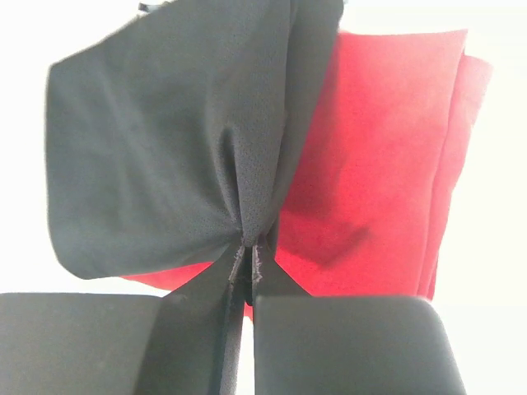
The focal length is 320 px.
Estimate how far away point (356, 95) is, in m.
0.19
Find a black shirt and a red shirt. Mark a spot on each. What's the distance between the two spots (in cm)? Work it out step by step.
Black shirt: at (156, 140), depth ≈ 19.9 cm
Red shirt: at (379, 164), depth ≈ 18.4 cm
Difference in the image plane ≈ 13.3 cm
Depth difference = 19.9 - 18.4 = 1.5 cm
Total distance = √(difference in the image plane² + depth difference²) = √(13.3² + 1.5²) = 13.4 cm
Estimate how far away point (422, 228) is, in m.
0.17
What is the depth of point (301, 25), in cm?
18.6
